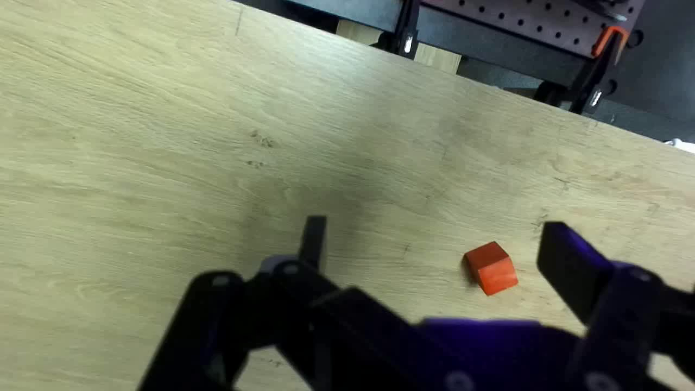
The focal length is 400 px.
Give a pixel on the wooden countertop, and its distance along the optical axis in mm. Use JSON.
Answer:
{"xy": [175, 153], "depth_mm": 408}

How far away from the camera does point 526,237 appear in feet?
1.593

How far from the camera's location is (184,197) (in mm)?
424

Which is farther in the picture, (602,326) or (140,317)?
(140,317)

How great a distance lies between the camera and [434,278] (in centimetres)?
48.9

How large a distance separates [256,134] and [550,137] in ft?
1.061

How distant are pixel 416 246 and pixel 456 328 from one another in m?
0.383

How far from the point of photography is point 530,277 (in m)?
0.505

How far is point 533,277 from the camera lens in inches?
19.88

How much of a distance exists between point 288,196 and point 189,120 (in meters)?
0.126

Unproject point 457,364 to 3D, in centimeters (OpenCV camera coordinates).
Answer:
(2.0, 3.1, 7.3)

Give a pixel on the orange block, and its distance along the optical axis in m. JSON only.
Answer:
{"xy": [491, 267], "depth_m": 0.459}

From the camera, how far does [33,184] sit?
40.3cm

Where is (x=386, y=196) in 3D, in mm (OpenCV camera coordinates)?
(42, -1, 448)

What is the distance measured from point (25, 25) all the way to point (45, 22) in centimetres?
1.7

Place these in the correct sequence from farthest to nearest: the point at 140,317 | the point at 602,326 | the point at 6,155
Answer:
the point at 140,317 > the point at 6,155 > the point at 602,326

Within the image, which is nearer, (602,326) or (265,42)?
(602,326)

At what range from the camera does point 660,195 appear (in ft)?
1.597

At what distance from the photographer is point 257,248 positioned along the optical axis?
45.1 cm
